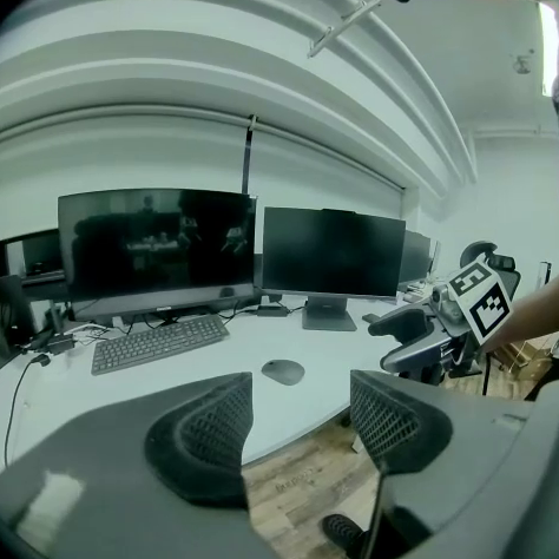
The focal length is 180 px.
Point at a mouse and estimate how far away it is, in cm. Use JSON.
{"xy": [284, 372], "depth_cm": 41.5}
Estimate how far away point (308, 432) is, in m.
0.284
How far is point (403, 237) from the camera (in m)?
0.629
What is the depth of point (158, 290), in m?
0.453
